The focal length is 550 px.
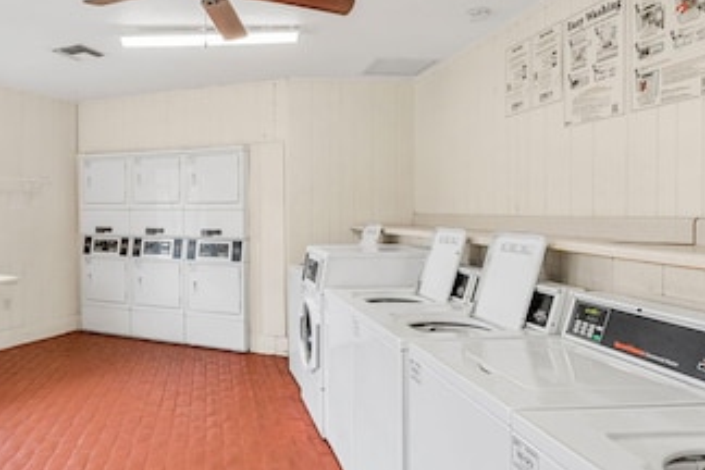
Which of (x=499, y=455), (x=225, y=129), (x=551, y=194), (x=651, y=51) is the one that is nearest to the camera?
(x=499, y=455)

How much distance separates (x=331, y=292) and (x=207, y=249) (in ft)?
7.83

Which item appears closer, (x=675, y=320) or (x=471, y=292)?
(x=675, y=320)

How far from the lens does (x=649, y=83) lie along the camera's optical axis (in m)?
2.64

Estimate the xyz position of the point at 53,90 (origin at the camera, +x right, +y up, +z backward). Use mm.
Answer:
(-2970, 1437, -4942)

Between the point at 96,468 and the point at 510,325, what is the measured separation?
7.18 ft

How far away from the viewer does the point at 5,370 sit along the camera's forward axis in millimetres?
4189

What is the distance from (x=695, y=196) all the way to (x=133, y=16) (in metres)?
3.02

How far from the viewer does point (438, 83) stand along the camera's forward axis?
4727mm

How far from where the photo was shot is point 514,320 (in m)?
2.58

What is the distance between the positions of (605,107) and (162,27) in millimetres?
2614

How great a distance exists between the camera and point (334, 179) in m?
5.16

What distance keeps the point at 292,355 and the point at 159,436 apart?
1449 mm

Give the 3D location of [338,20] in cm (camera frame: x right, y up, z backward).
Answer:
(-12, 139, -357)

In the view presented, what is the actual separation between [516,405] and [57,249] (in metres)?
5.29

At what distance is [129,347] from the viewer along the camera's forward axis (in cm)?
515

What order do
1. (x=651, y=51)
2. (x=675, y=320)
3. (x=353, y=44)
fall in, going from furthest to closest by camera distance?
1. (x=353, y=44)
2. (x=651, y=51)
3. (x=675, y=320)

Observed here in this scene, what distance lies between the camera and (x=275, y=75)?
4.92 m

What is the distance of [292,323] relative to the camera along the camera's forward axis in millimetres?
4640

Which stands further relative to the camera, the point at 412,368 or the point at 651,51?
the point at 651,51

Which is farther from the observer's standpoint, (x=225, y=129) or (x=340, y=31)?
(x=225, y=129)

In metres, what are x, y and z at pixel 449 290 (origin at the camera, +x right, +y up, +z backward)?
(0.49, -0.30, -3.24)

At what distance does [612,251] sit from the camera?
2.34 meters
